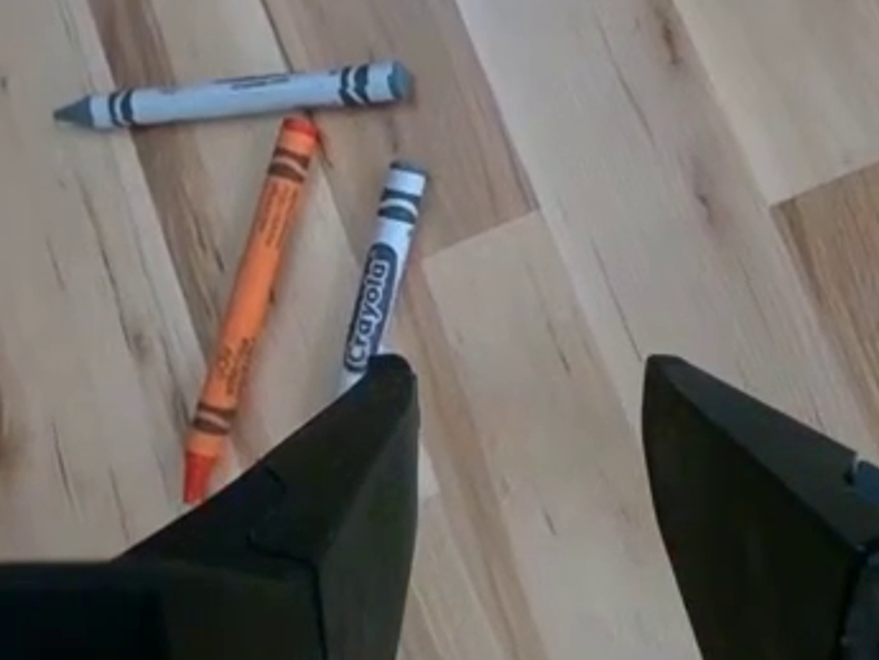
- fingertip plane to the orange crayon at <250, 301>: 3 in
